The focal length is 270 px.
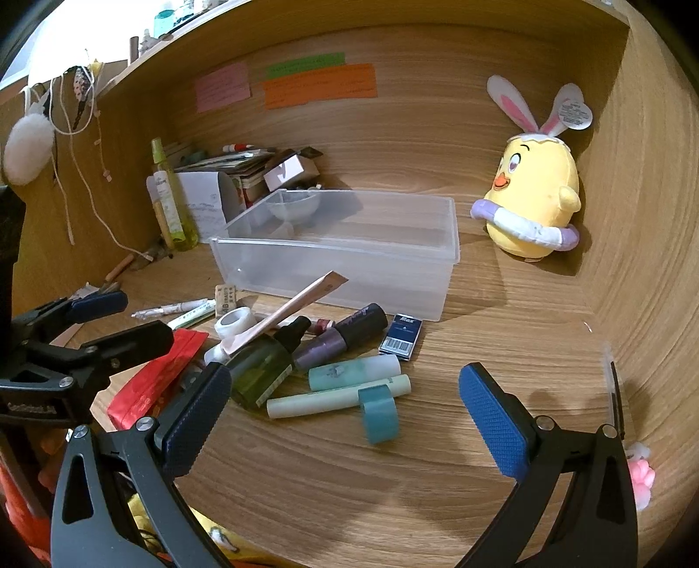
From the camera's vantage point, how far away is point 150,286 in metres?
0.357

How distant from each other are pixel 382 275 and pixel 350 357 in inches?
3.04

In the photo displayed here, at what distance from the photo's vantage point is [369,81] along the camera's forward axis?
13.55 inches

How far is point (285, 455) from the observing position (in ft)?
0.528

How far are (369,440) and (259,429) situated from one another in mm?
86

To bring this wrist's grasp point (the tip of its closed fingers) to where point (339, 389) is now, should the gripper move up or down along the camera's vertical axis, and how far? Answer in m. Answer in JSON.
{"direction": "down", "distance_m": 0.037}

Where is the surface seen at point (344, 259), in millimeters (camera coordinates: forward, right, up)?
(240, 0, 27)

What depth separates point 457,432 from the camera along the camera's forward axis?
162mm

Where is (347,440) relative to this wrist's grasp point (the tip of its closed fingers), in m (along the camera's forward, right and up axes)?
(0.040, 0.001, -0.070)

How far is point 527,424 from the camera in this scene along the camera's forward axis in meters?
0.062

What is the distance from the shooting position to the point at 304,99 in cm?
38.9

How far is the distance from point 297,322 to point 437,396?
0.436 ft

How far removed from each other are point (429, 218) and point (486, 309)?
5.94 inches

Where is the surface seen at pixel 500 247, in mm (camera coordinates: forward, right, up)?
(333, 220, 60)

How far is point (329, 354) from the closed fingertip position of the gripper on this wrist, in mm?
90

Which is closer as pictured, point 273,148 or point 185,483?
point 185,483

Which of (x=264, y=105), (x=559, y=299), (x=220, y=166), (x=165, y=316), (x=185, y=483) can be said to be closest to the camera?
(x=185, y=483)

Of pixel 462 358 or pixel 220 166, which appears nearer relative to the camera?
pixel 462 358

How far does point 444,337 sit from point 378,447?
4.77 inches

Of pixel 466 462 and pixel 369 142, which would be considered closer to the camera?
pixel 466 462

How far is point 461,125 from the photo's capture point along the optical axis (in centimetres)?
34.7

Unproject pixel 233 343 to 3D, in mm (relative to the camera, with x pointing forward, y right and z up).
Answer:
(211, -94, -45)

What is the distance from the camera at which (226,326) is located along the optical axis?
0.754 ft

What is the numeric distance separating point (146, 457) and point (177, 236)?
0.476m

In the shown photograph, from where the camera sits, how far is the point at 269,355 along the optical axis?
0.635ft

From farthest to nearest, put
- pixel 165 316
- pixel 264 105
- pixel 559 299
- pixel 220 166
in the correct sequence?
pixel 264 105 → pixel 220 166 → pixel 165 316 → pixel 559 299

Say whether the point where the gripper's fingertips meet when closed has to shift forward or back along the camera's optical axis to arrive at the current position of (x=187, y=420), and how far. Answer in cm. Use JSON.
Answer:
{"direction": "back", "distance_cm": 6.2}
